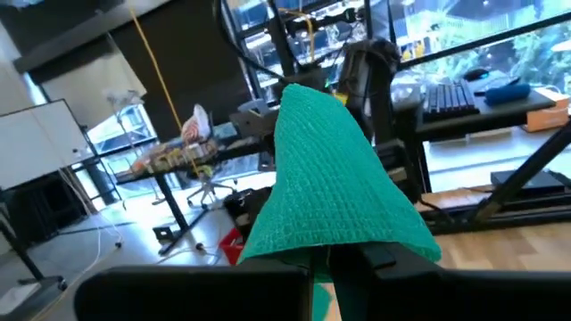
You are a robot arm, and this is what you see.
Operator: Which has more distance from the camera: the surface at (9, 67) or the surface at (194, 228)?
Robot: the surface at (9, 67)
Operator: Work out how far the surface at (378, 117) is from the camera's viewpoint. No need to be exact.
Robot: 0.6 metres
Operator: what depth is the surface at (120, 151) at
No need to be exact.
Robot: 3.9 metres
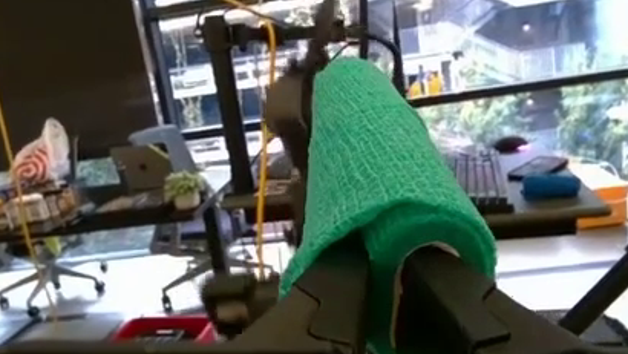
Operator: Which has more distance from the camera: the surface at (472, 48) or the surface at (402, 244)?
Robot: the surface at (472, 48)
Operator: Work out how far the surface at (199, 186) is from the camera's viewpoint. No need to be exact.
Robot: 2.1 metres
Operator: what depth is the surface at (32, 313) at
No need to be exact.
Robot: 3.2 metres
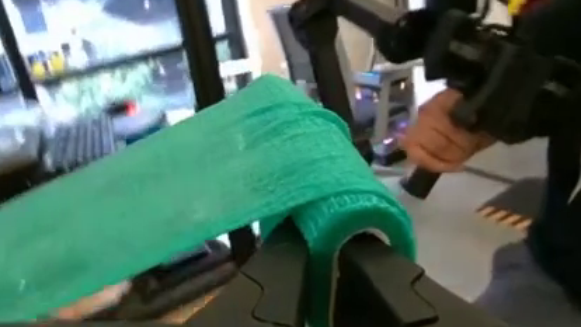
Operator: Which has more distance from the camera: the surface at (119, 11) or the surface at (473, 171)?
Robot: the surface at (119, 11)
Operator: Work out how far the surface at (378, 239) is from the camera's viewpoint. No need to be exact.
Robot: 0.1 metres
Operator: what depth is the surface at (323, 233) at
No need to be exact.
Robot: 0.1 metres
